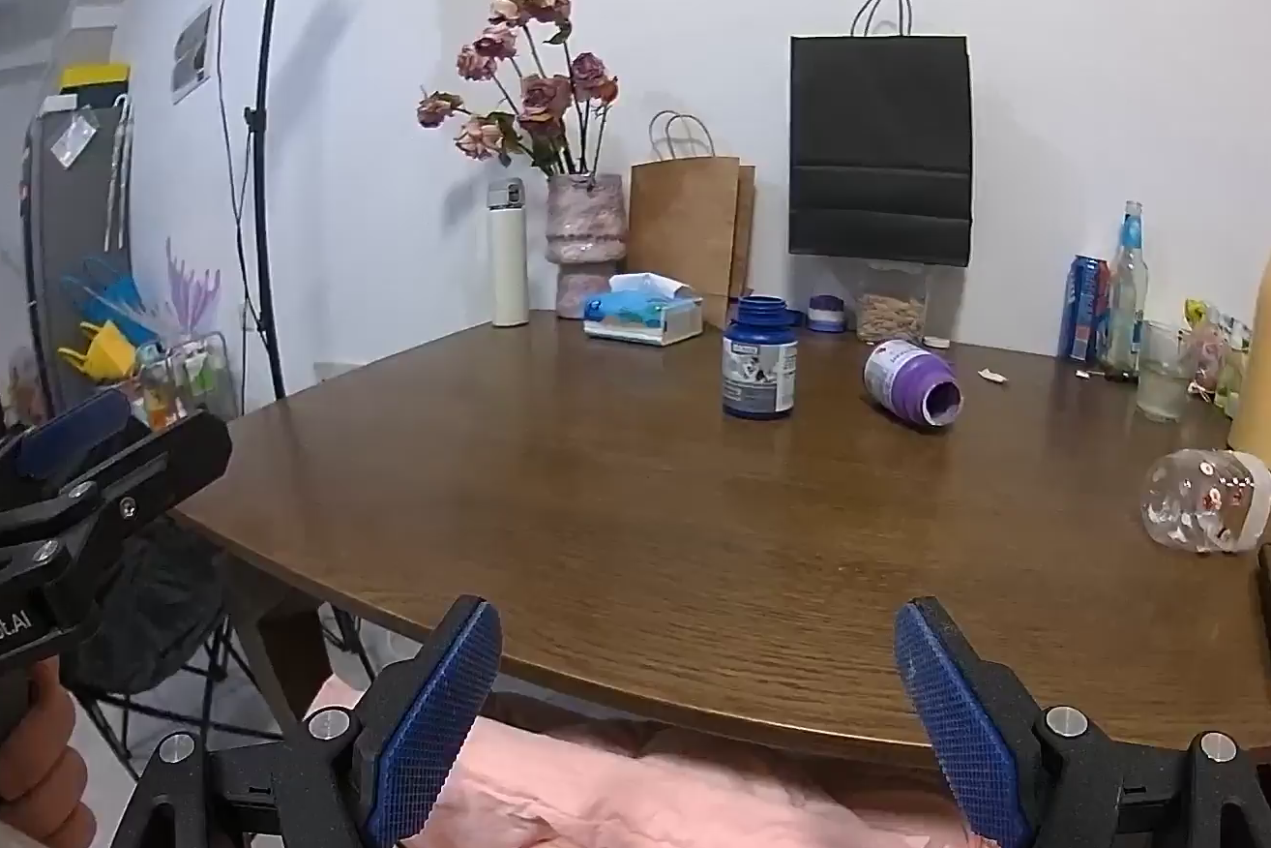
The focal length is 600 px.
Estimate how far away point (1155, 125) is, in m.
0.622
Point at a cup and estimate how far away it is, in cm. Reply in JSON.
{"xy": [1161, 369], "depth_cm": 52.6}
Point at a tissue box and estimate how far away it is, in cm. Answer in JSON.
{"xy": [645, 307], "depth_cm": 74.7}
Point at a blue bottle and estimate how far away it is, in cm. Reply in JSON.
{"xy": [757, 343], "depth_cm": 47.9}
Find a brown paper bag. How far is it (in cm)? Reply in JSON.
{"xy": [688, 220], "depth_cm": 86.2}
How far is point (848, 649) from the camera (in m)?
0.241
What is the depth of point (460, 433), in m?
0.472
